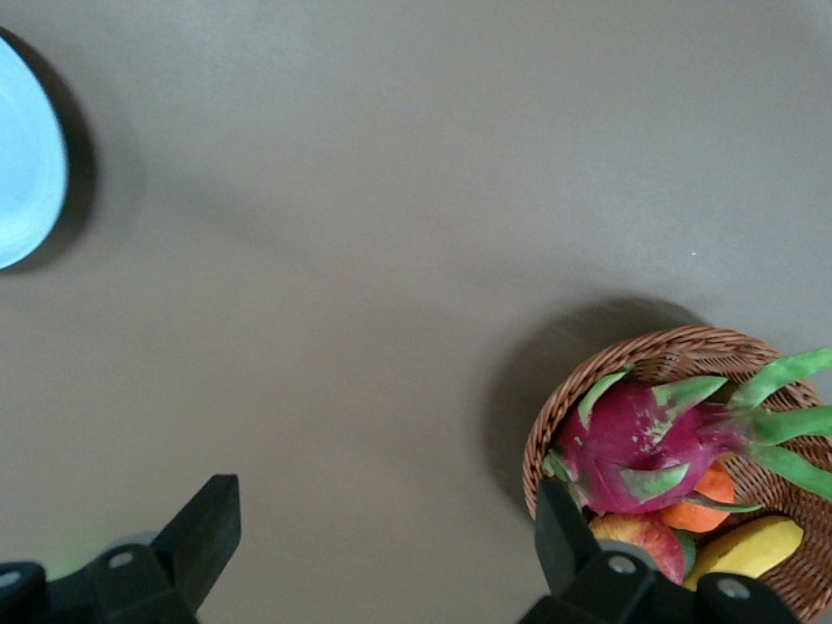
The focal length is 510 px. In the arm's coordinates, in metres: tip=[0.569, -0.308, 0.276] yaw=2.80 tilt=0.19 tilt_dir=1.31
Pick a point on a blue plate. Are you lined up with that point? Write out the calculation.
Blue plate: pixel (22, 157)
Where the gripper would land: (402, 300)
Offset right in the image: about -0.293 m
Offset up in the image: about 0.122 m
Image right, in the arm's axes = (cos(yaw), sin(yaw)) = (cos(2.80), sin(2.80)) = (-0.942, 0.335)
Image up, in the arm's axes = (-sin(yaw), cos(yaw)) = (-0.335, -0.942)
Move = offset right * image right + offset up * image up = -0.293 * (-0.942, 0.335) + 0.122 * (-0.335, -0.942) = (0.235, -0.213) m
Goal = tip + move = (0.569, -0.308) + (0.235, -0.213) = (0.804, -0.521) m
Length of the move = sqrt(0.235^2 + (-0.213)^2) = 0.317 m
Lined up (within 0.02 m)? 0.317 >= 0.02, so no
